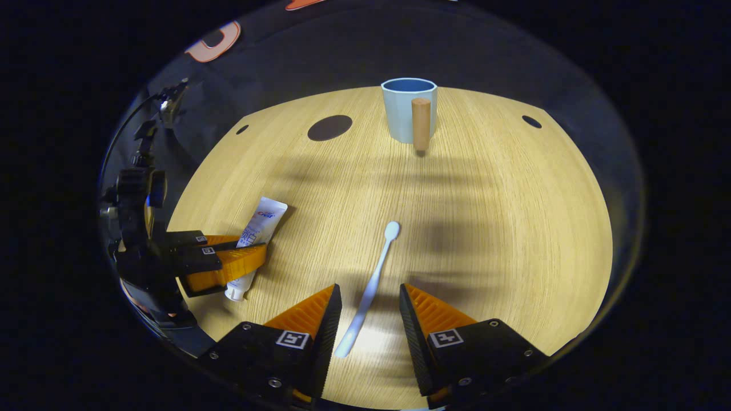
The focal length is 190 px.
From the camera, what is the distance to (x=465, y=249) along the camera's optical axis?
185 mm

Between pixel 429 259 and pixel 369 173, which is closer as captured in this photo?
pixel 429 259

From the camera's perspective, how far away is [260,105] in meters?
0.488

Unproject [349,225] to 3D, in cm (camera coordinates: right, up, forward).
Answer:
(-2.1, -2.2, 22.8)

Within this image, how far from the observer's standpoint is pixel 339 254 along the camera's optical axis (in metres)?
0.213

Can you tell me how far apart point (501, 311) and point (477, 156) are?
254 mm

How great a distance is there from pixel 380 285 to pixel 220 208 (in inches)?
14.26

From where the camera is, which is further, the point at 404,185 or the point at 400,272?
the point at 404,185

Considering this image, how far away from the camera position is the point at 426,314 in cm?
9.5

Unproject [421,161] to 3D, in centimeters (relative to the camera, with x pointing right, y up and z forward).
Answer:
(8.2, 8.3, 25.4)

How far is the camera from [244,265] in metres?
0.175

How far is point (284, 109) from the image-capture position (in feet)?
1.481

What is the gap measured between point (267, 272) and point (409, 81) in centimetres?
38.5

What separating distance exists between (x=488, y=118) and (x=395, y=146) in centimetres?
23.6

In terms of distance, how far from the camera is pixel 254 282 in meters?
0.213

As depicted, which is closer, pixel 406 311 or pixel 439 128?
pixel 406 311

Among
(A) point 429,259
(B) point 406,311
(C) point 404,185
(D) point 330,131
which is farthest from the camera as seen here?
(D) point 330,131

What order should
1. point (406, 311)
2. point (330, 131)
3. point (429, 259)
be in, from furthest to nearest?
point (330, 131) → point (429, 259) → point (406, 311)

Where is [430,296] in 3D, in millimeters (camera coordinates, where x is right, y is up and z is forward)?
(48, -73, 117)

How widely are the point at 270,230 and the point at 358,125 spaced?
26.5cm

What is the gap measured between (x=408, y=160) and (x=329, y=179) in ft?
0.405

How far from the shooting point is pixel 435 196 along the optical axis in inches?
8.79

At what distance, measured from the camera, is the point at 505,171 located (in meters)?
0.217
